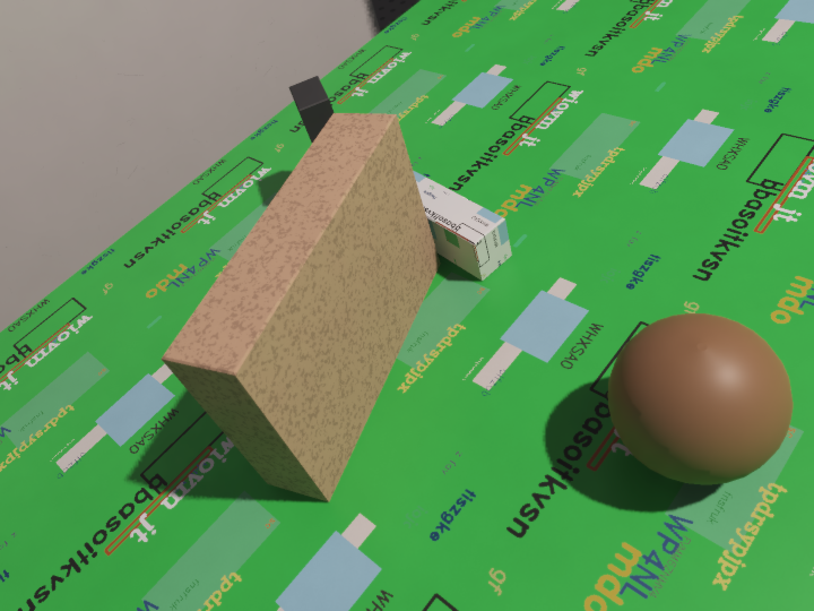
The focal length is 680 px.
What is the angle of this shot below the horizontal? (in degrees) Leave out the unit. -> 47
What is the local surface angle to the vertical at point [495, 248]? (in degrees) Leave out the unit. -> 0
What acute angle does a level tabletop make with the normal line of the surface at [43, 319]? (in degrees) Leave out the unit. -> 90
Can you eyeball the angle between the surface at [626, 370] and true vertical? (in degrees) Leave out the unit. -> 39
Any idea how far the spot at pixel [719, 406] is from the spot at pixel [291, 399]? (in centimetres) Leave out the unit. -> 16.0
